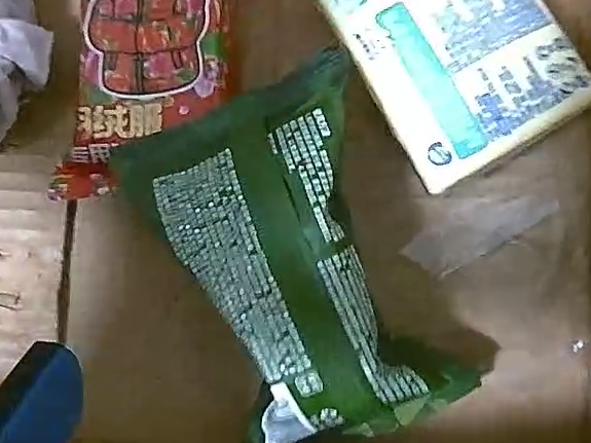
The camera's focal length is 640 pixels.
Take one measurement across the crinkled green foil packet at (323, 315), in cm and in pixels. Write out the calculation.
True size ≈ 11.1 cm
Opposite edges: (224, 105), (379, 434)
Size in pixels = √((379 - 224)² + (434 - 105)²) = 364 px
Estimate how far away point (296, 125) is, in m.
0.186
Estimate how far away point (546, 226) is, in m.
0.220
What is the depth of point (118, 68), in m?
0.213
